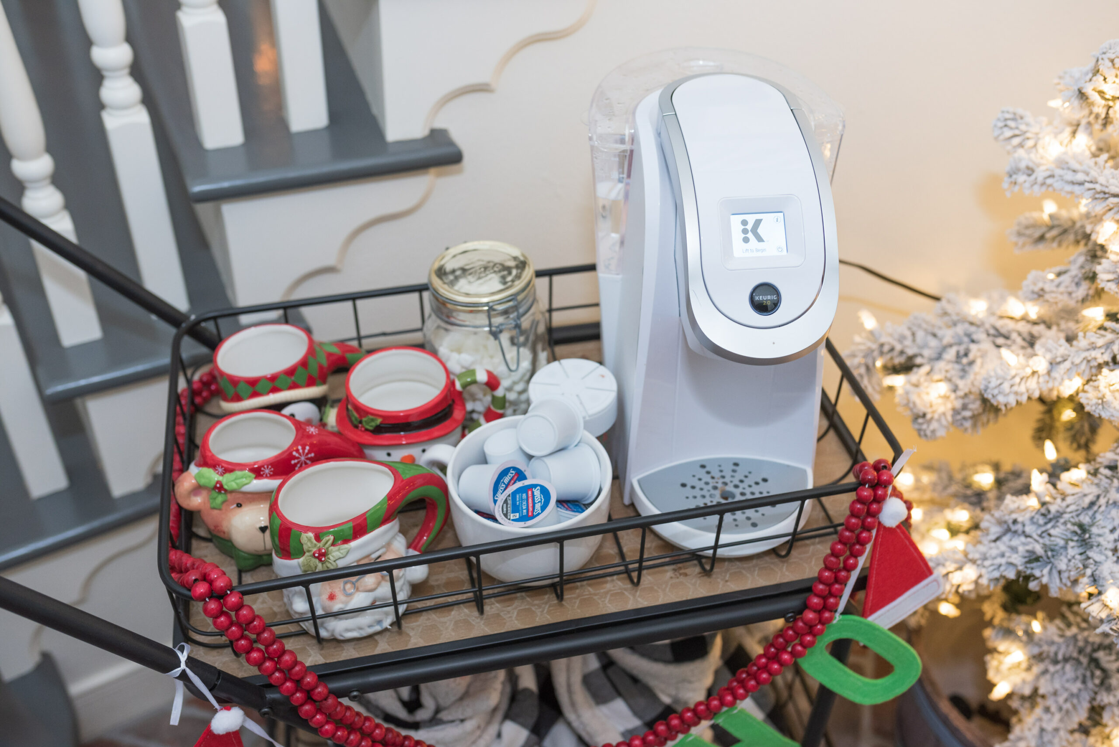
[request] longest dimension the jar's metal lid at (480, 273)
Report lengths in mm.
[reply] Estimated 81 mm.
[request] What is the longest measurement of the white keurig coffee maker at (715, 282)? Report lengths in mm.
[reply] About 346 mm.
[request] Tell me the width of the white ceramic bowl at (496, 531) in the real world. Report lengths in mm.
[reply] I'd estimate 116 mm.
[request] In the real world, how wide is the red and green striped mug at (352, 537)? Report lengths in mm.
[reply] Maybe 117 mm.
